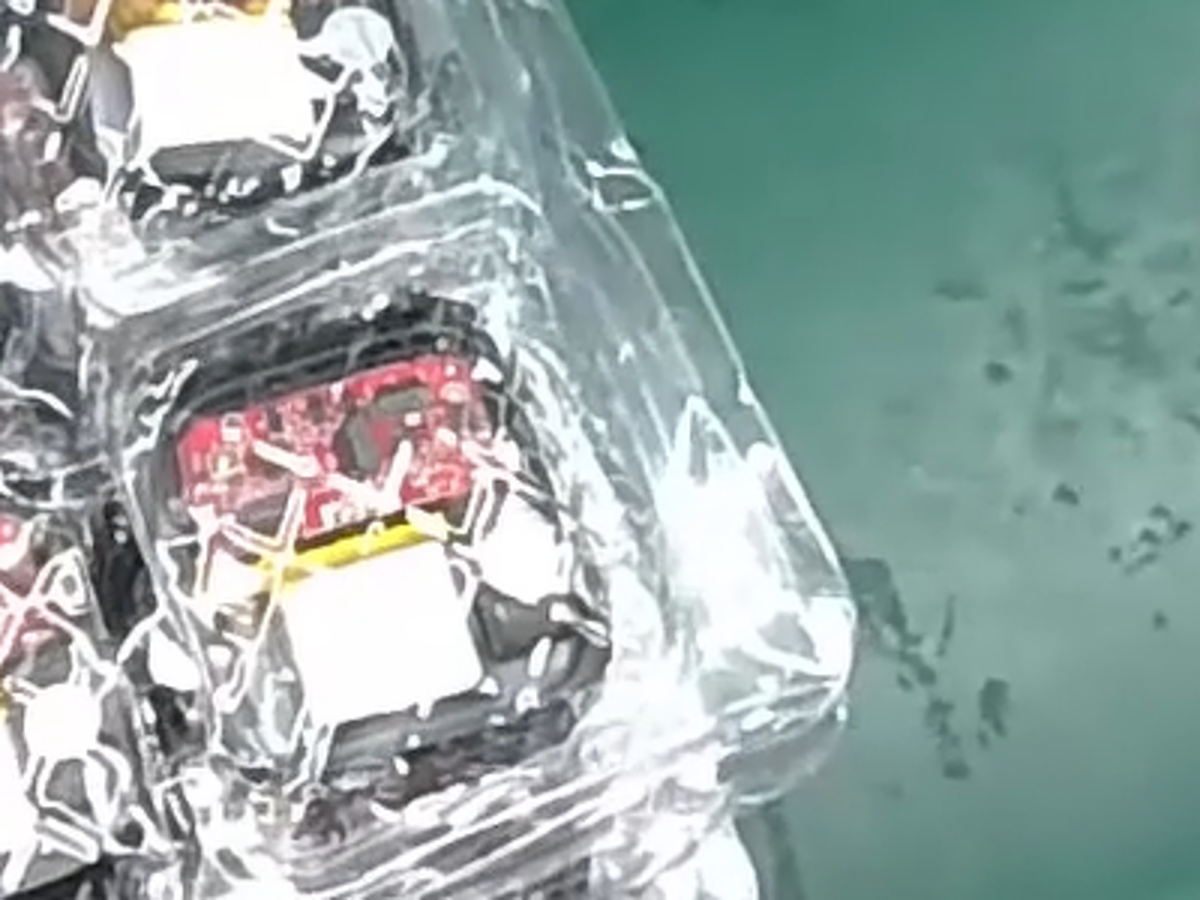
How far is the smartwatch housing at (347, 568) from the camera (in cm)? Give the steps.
Edge pixels: (261, 340), (446, 790)
True span ≈ 4.5 cm
Apparent span = √((446 − 261)² + (790 − 340)²) = 487 px
Focal length ≈ 1750 px
Depth = focal length × true span / apparent span = 1750 × 4.5 / 487 = 16.2 cm
